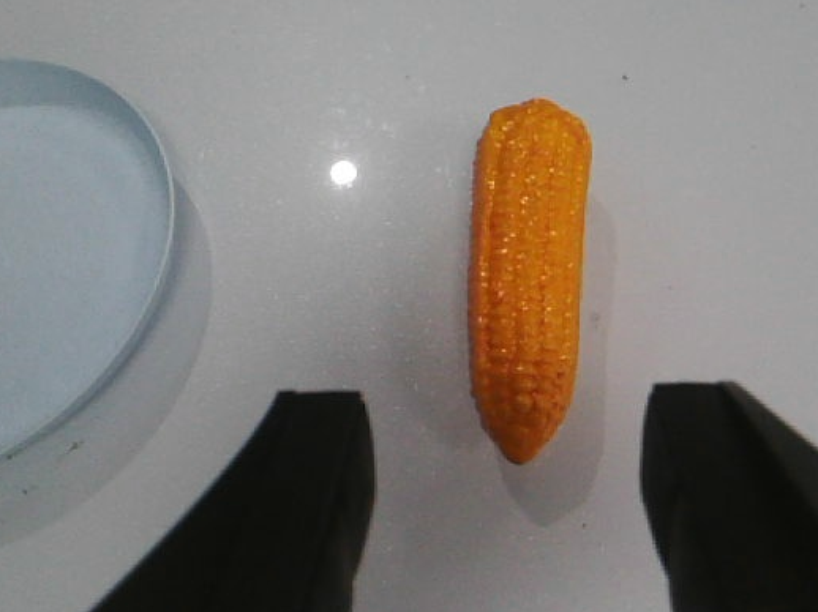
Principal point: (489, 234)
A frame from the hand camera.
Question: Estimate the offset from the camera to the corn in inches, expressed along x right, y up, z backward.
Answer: (0.7, 1.2, -11.3)

